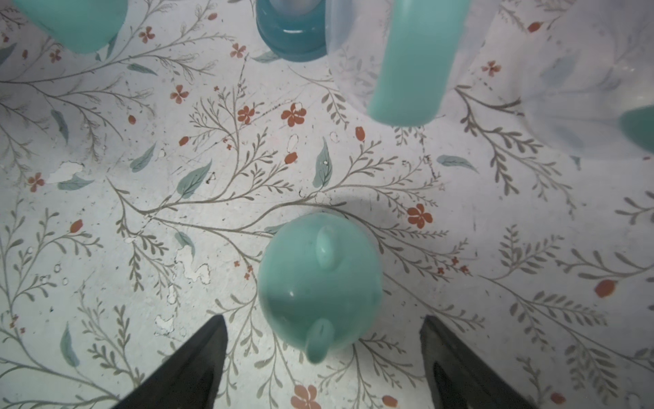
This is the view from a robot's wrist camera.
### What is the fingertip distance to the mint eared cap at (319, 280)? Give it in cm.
My estimate: 2.0 cm.

